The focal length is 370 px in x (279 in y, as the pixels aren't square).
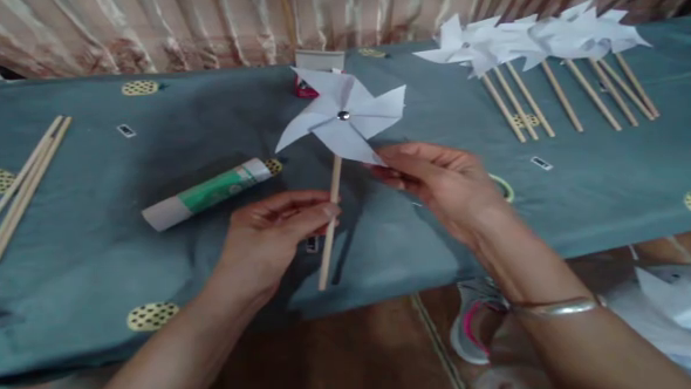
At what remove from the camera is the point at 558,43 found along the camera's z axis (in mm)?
454

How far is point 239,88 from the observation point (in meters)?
0.403

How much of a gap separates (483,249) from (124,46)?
808mm

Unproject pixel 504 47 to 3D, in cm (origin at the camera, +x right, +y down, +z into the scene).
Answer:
(19.8, -24.2, 43.7)

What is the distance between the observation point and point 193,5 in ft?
2.011

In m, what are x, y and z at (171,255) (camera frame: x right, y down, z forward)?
(-0.152, 0.068, 0.339)

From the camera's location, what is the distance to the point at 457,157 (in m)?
0.296

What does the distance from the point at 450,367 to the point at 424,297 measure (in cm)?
14.5

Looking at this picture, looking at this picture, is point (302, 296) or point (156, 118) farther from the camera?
point (156, 118)

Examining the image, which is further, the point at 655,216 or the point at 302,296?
the point at 655,216

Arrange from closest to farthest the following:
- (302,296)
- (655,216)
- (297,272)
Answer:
(302,296)
(297,272)
(655,216)

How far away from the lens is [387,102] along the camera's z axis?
11.91 inches

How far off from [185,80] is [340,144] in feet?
0.811

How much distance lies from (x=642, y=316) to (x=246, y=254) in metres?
0.469

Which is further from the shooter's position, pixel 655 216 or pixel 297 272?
pixel 655 216

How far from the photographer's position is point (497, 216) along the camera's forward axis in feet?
0.879

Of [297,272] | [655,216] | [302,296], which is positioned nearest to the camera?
[302,296]

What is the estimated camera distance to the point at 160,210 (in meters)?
0.325

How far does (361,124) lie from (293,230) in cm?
12.2

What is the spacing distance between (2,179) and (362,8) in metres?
0.680

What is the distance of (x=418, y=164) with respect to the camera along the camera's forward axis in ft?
0.930

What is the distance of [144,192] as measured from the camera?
14.11 inches

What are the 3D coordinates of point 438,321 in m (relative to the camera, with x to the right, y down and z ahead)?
(0.169, 0.301, 0.764)
